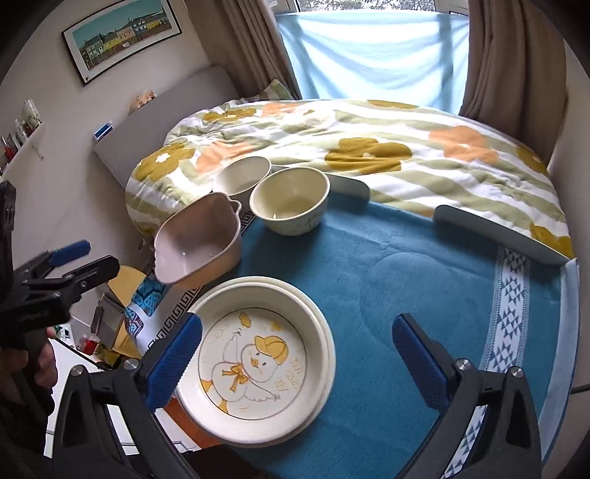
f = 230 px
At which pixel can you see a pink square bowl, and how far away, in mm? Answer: (198, 240), 379 mm
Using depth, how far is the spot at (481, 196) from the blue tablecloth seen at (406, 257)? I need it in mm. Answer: 507 mm
